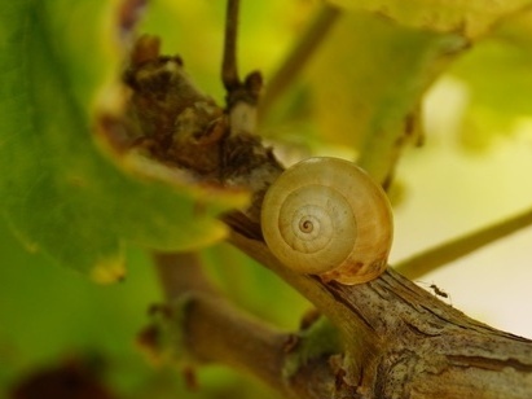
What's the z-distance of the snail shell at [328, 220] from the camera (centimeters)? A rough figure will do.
16
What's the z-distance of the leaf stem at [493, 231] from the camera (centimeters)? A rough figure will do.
20
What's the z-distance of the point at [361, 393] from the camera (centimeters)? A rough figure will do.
16
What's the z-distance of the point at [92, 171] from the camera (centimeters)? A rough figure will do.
17
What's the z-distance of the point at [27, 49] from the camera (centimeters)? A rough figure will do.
17
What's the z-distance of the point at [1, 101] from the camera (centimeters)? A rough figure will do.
17
